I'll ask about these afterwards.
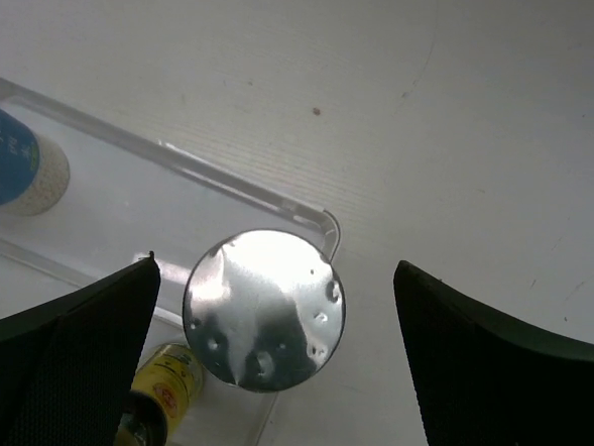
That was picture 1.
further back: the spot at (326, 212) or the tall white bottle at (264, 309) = the spot at (326, 212)
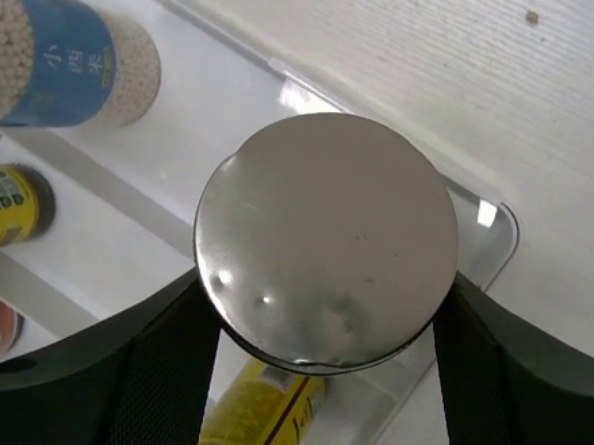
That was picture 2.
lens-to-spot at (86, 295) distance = 322 millimeters
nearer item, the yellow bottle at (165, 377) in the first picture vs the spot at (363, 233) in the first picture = the yellow bottle at (165, 377) in the first picture
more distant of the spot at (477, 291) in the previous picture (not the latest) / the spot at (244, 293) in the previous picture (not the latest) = the spot at (477, 291) in the previous picture (not the latest)
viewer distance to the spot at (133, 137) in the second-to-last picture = 288 millimeters
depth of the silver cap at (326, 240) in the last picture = 115 millimeters
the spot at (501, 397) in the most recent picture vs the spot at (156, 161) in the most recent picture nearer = the spot at (501, 397) in the most recent picture
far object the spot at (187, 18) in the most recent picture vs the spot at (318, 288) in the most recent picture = the spot at (187, 18) in the most recent picture
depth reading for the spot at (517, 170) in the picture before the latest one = 319 millimeters
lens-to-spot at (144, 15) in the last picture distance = 282 millimeters
